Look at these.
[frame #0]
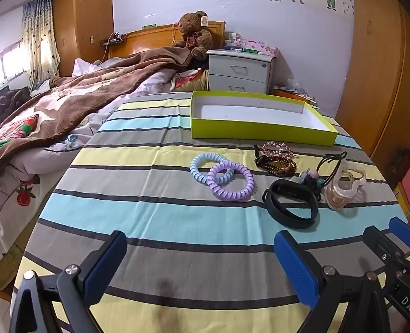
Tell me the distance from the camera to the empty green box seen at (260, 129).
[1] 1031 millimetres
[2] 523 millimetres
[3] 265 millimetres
3
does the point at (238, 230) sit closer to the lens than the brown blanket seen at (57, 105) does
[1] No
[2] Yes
2
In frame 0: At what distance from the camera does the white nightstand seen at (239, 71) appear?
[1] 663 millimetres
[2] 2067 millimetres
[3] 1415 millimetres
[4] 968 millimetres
4
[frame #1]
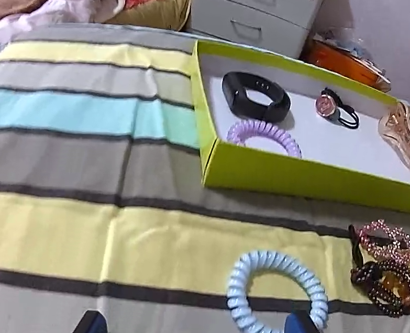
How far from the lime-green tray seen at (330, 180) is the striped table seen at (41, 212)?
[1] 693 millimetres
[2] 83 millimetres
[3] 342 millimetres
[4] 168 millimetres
4
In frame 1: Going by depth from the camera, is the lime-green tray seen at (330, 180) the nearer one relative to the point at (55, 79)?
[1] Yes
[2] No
1
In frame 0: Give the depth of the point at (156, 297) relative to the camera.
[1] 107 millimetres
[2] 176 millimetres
1
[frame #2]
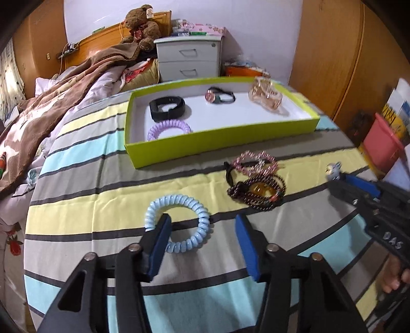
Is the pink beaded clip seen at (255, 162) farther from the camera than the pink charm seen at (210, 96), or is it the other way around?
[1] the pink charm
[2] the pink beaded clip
1
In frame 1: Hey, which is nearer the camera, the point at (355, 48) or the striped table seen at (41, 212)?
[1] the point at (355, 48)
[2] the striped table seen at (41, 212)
2
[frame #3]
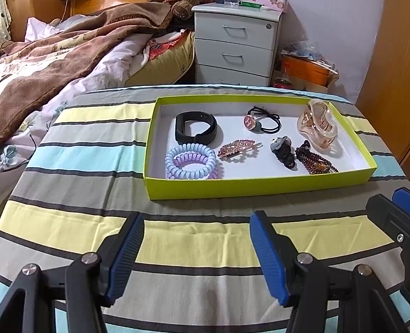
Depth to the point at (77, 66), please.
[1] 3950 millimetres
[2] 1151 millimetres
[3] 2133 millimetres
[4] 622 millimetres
4
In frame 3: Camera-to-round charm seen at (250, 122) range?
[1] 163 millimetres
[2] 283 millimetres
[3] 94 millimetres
2
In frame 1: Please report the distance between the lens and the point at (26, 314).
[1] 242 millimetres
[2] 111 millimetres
2
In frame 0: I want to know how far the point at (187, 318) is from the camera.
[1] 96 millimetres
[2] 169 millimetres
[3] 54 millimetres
1
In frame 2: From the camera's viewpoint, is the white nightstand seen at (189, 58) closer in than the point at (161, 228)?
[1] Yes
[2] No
2
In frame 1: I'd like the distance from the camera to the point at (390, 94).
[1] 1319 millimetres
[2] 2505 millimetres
1
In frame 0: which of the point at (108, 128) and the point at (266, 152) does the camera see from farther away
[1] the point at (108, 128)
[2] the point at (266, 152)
1
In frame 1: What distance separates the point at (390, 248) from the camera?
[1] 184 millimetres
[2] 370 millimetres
1
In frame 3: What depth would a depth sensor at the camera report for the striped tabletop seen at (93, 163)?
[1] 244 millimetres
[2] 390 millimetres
1
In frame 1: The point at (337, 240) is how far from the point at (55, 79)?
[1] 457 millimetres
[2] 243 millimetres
2
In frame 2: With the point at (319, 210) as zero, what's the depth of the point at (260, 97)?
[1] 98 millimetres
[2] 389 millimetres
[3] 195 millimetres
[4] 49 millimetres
1
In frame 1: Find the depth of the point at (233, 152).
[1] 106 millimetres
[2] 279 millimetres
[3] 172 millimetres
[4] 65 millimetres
3
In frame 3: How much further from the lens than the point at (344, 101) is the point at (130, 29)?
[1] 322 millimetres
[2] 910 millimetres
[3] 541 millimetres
1
